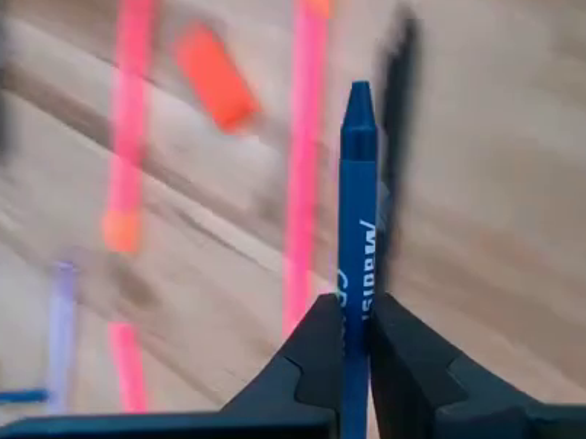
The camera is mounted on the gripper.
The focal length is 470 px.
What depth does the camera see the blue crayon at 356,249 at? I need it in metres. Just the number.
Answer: 0.094
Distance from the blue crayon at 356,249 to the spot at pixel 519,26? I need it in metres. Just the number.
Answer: 0.127
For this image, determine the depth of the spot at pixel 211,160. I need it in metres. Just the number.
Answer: 0.240
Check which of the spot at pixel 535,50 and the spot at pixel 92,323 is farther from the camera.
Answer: spot at pixel 92,323
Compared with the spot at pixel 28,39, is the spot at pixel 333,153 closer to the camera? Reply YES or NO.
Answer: YES
